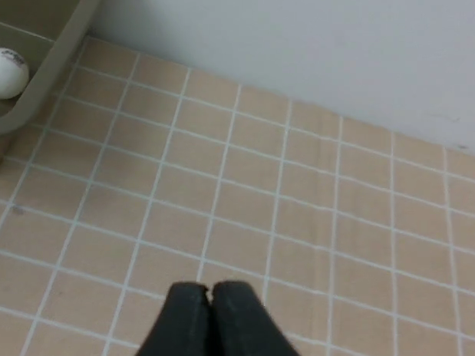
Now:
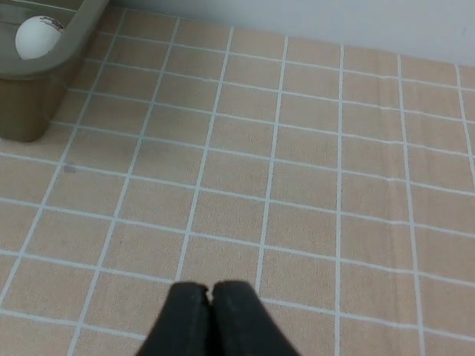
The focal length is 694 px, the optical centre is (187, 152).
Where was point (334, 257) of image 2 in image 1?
hidden
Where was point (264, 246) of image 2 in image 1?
hidden
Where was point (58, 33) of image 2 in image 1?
[19, 70]
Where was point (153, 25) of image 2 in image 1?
[114, 59]
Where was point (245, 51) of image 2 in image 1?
[200, 97]
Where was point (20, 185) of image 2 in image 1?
out of view
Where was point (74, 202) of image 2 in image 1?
[19, 246]
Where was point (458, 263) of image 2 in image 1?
[365, 337]
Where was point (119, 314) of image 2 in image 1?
out of view
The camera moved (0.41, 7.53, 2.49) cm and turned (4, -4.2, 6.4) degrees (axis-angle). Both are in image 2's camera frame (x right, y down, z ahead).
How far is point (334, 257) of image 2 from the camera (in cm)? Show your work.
In image 1: hidden, so can't triangulate
Depth by eye ≈ 43.5 cm
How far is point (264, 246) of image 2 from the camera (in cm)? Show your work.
In image 1: hidden, so can't triangulate
Depth by eye ≈ 43.7 cm
